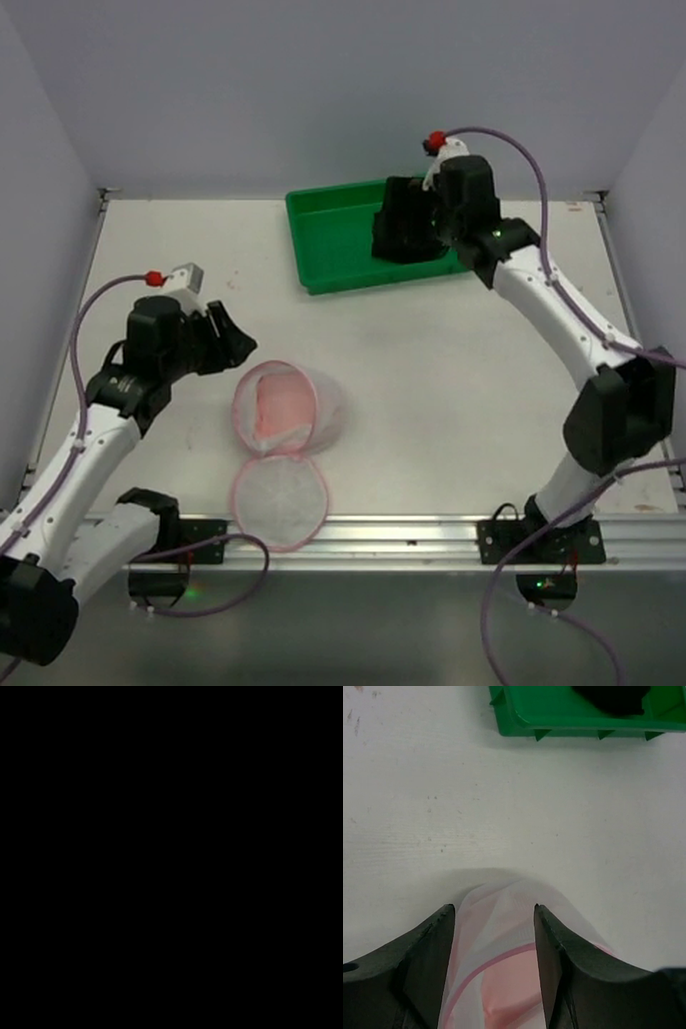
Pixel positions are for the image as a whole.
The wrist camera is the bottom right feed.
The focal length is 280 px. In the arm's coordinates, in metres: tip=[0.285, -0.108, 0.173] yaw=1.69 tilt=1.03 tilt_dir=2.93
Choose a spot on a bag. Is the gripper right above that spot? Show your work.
Bag: pixel (495, 972)
Spot straight below the gripper: (429, 896)
Gap right in the picture: about 0.066 m
Gap up in the picture: about -0.081 m
Picture right, in the arm's axes = (cos(yaw), sin(yaw)) = (cos(1.69), sin(1.69)) = (-0.119, 0.993)
Picture up, in the arm's axes = (-sin(yaw), cos(yaw)) = (-0.993, -0.119)
Move = gap right * picture right + gap up * picture up = 0.066 * (-0.119, 0.993) + (-0.081) * (-0.993, -0.119) = (0.073, 0.075) m
New position = tip + move = (0.285, -0.108) + (0.073, 0.075) = (0.358, -0.033) m
Distance to move = sqrt(0.073^2 + 0.075^2) = 0.105 m
Lined up (within 0.02 m)? 0.105 >= 0.02, so no
